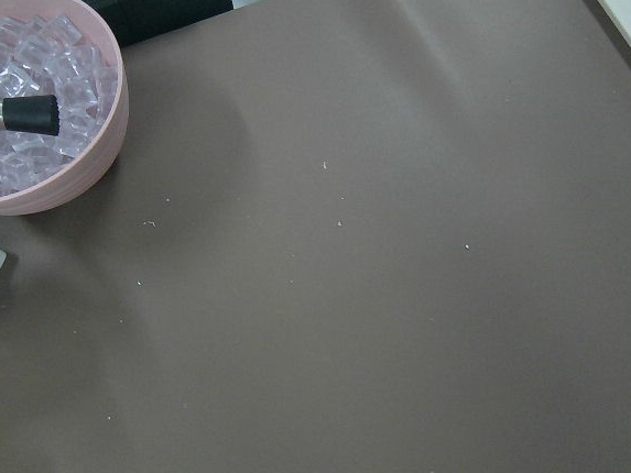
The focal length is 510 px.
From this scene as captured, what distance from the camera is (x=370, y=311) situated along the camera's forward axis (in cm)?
43.1

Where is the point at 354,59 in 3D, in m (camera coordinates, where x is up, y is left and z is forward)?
(0.176, -0.038, 0.515)

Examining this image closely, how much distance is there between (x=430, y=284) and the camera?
1.442 ft

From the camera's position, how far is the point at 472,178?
0.473m

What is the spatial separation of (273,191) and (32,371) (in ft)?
0.820

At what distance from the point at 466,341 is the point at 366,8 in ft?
1.150

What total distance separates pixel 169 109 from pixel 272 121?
0.331 feet

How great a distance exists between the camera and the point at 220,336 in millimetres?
423

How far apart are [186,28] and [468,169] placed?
317mm

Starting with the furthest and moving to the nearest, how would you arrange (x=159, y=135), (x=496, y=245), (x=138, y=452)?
(x=159, y=135), (x=496, y=245), (x=138, y=452)

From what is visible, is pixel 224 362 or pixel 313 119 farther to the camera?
pixel 313 119

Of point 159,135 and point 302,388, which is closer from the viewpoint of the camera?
point 302,388

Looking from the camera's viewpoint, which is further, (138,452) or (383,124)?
(383,124)

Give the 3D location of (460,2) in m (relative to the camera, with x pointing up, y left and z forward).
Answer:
(0.244, -0.151, 0.540)

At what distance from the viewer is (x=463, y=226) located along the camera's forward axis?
1.499 ft

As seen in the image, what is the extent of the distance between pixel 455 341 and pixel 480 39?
309 millimetres

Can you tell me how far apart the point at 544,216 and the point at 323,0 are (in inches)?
12.26

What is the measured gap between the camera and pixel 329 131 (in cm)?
48.8

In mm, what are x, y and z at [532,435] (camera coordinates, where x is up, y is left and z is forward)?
(-156, -170, 400)

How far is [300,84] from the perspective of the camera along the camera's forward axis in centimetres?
50.5

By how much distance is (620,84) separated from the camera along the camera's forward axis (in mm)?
508

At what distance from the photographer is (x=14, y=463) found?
38.9 cm

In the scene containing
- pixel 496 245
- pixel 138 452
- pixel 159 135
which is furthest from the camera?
pixel 159 135
